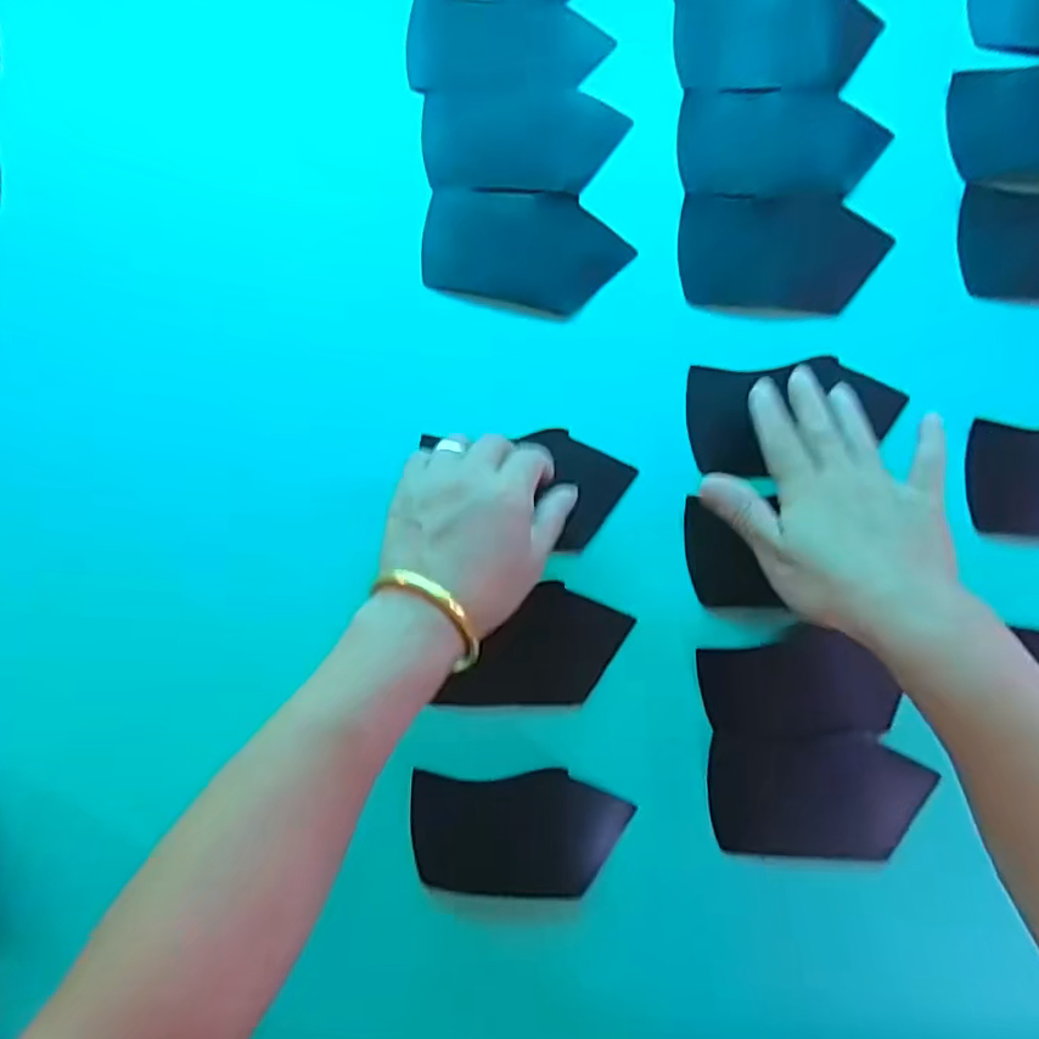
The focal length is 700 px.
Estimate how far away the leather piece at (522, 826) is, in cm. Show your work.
Endpoints: (409, 810), (635, 810)
Real size ≈ 13.7 cm
Size in pixels = 635 − 409 = 226 px
Distance from the camera = focal length × real size ÷ size in pixels = 700 × 13.7 ÷ 226 = 42.4 cm
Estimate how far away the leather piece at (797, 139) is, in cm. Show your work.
Endpoints: (677, 139), (891, 139)
Real size ≈ 14.0 cm
Size in pixels = 891 − 677 = 214 px
Distance from the camera = focal length × real size ÷ size in pixels = 700 × 14.0 ÷ 214 = 45.8 cm
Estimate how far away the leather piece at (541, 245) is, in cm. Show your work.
Endpoints: (426, 215), (631, 260)
Real size ≈ 13.8 cm
Size in pixels = √((631 − 426)² + (260 − 215)²) = 210 px
Distance from the camera = focal length × real size ÷ size in pixels = 700 × 13.8 ÷ 210 = 46.0 cm
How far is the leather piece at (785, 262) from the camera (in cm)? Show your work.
Endpoints: (677, 240), (892, 247)
Real size ≈ 13.9 cm
Size in pixels = √((892 − 677)² + (247 − 240)²) = 215 px
Distance from the camera = focal length × real size ÷ size in pixels = 700 × 13.9 ÷ 215 = 45.3 cm
